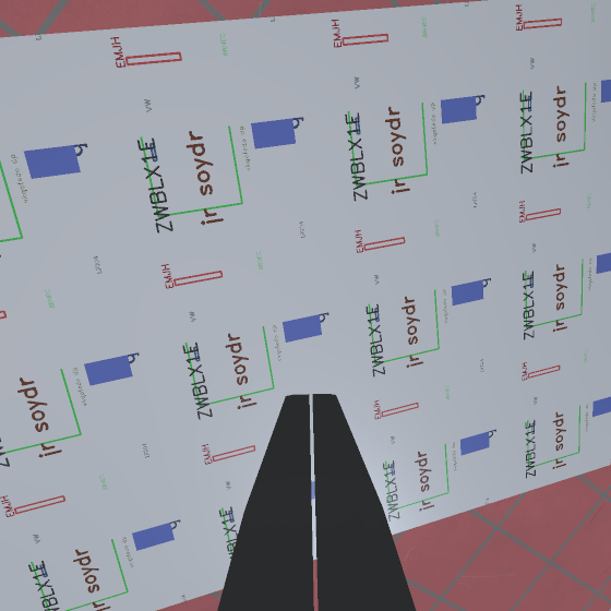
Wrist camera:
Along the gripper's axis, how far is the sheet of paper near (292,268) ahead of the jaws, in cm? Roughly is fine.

Roughly 6 cm ahead of the tips.

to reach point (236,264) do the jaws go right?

No

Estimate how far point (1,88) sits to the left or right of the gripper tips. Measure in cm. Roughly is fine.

9 cm left to line up with point (1,88).

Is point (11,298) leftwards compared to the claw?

Yes

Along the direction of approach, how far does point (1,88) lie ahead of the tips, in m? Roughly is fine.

Roughly 0.07 m ahead of the tips.

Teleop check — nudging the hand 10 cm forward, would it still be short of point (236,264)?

No

